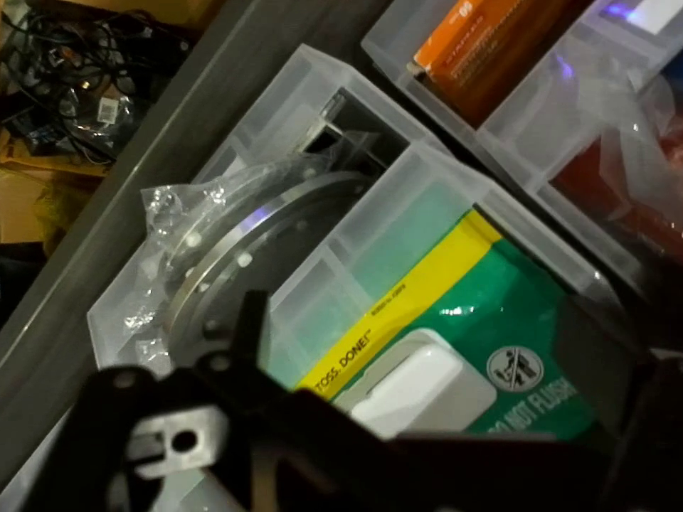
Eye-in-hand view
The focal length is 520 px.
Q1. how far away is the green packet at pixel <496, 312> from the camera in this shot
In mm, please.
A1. Depth: 288 millimeters.

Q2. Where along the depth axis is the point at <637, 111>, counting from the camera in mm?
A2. Roughly 264 millimeters from the viewpoint.

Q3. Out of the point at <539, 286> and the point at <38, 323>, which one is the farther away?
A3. It's the point at <38, 323>.

